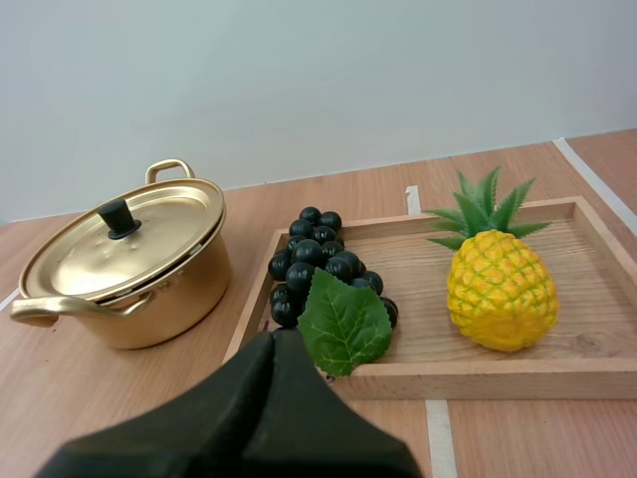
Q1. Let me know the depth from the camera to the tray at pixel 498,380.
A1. It's about 8.1 in away.

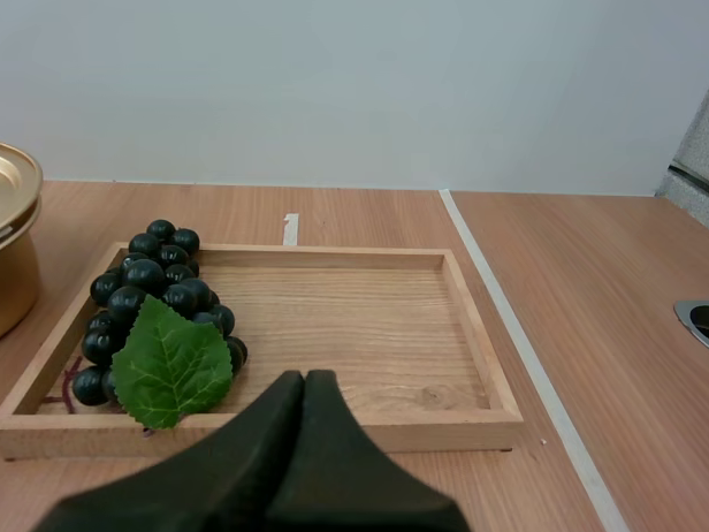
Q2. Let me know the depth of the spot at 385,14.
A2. It's about 15.4 in away.

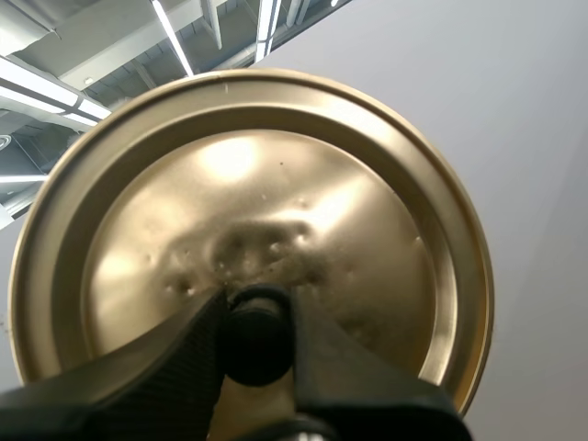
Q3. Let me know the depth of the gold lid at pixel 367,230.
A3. It's about 6.2 in away.

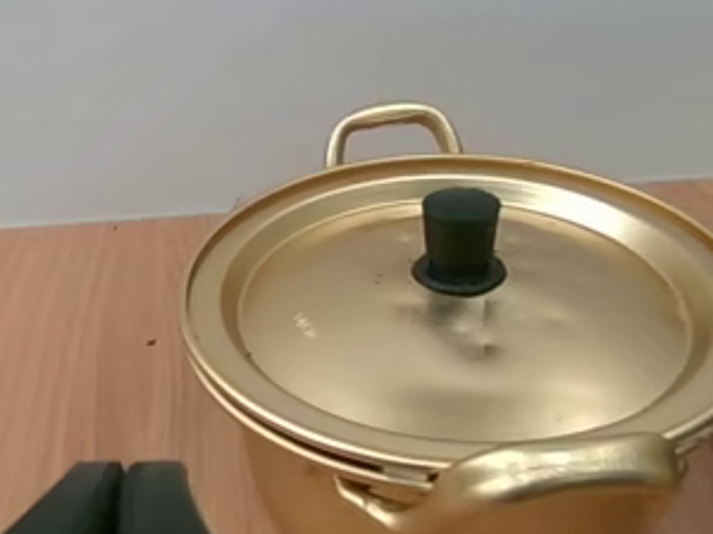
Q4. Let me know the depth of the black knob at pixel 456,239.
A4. It's about 10.7 in away.

